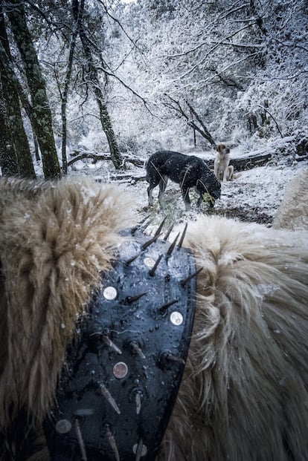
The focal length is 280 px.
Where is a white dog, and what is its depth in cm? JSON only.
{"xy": [223, 163], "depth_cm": 483.7}
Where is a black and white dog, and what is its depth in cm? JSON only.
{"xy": [181, 176], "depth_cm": 359.8}
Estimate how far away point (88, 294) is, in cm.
99.7
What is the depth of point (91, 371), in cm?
97.0
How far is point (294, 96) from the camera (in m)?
3.278
